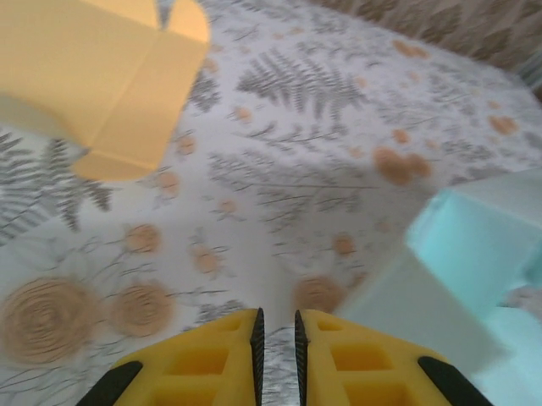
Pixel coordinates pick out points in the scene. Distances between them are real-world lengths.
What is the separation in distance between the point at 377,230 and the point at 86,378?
0.215 m

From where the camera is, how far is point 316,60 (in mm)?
368

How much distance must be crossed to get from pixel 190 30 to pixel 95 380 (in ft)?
0.866

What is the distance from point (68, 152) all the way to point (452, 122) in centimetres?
43.4

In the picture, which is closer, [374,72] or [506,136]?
[374,72]

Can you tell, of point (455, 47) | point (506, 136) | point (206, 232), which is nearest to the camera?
point (206, 232)

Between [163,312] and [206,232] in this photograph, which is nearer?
[163,312]

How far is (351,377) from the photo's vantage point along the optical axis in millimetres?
57

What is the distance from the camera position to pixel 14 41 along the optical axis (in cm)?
21.7

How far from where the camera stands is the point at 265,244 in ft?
0.719

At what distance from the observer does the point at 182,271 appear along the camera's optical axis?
0.187 m

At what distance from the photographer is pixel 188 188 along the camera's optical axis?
217 mm

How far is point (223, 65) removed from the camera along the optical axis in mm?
297

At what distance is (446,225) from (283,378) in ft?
0.388

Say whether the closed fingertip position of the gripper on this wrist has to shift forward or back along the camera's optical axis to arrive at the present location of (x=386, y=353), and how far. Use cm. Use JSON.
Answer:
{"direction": "back", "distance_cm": 2.8}

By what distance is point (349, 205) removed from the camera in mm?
270

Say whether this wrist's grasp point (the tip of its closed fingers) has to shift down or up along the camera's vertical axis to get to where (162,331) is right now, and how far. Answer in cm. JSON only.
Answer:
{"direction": "down", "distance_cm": 3.1}

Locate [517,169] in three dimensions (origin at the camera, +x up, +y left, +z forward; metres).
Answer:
(0.045, -0.323, 0.434)

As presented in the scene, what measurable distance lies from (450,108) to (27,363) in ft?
1.648

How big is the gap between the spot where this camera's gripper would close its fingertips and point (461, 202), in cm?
8.7

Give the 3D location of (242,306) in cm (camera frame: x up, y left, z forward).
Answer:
(-6.0, 1.8, 19.1)

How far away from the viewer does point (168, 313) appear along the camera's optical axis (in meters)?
0.173

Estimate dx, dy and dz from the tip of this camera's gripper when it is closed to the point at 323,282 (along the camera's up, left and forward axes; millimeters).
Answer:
(-19, -31, 128)

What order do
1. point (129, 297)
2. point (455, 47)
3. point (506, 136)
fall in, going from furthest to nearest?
point (455, 47) > point (506, 136) > point (129, 297)

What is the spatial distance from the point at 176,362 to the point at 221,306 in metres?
0.123

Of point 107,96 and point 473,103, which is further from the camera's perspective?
point 473,103

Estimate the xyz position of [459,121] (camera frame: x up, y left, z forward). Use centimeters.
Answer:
(11.0, -24.8, 43.8)
